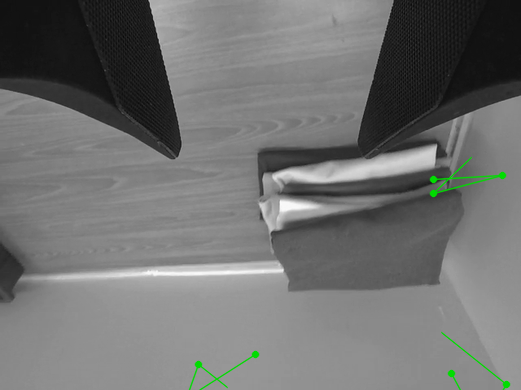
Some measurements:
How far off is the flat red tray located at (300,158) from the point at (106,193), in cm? 35.7
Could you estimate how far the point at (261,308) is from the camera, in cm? 63.4
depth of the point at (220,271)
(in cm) 69.9
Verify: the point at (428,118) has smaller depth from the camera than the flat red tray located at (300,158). yep
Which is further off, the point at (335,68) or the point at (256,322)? point at (256,322)
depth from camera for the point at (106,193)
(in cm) 57.8
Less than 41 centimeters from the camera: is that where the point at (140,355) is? nope
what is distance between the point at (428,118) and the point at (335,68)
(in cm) 36.3
